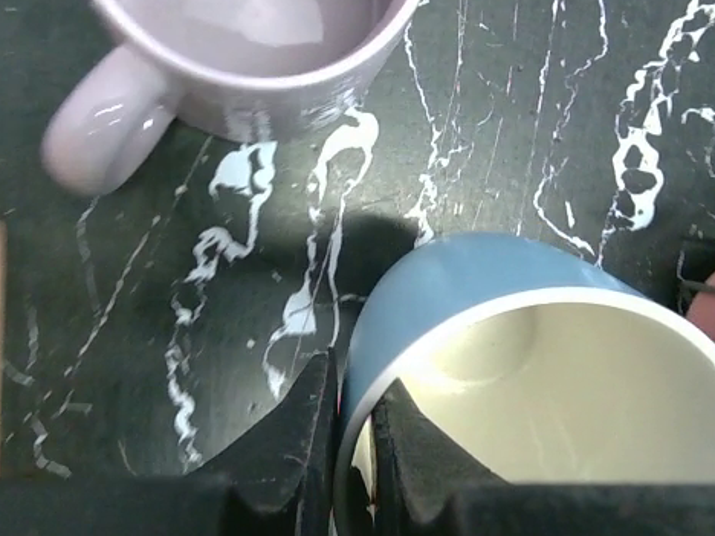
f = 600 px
- Is the spot at (208, 277) located more distant from the camera compared to the spot at (526, 419)?
= yes
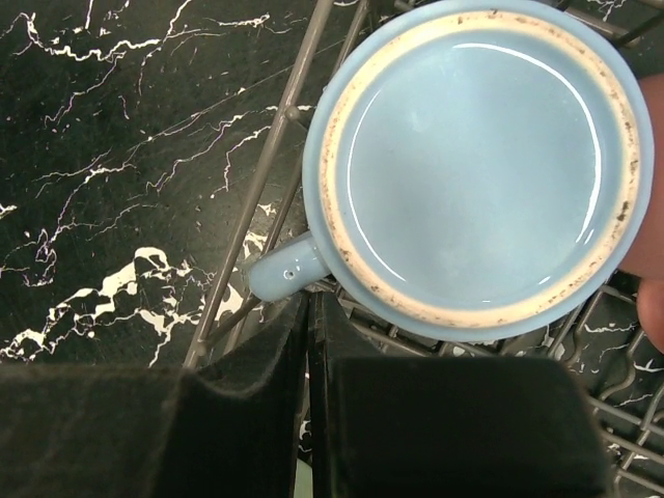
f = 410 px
- Is the spot at (116, 62) located more distant from the camera compared to the spot at (599, 115)?
= yes
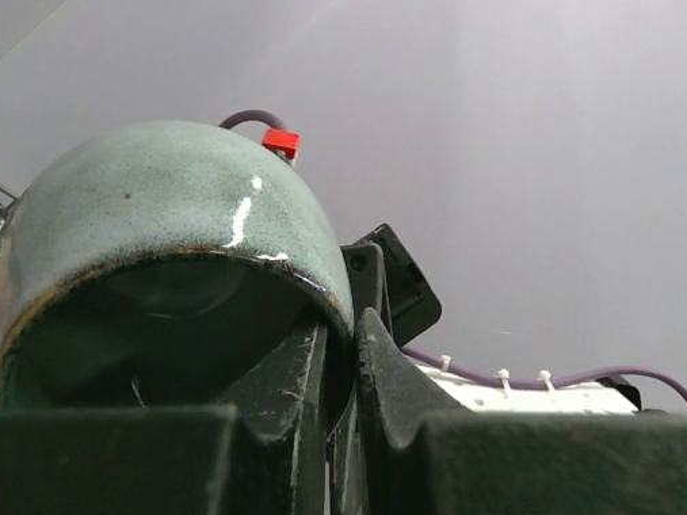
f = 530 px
- Is the spot at (309, 220) located more distant from the camera compared to the spot at (441, 64)?
= no
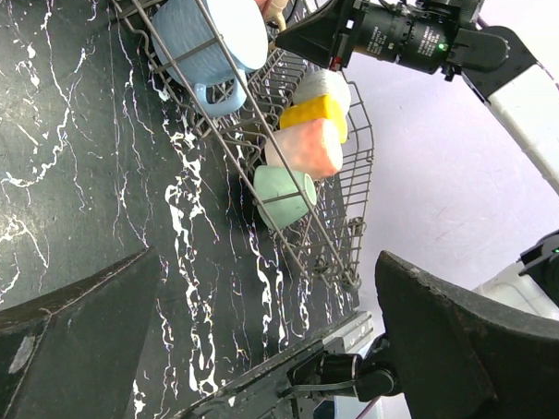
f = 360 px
- Is the spot at (296, 113) located more distant from the camera compared to the spot at (311, 25)?
= yes
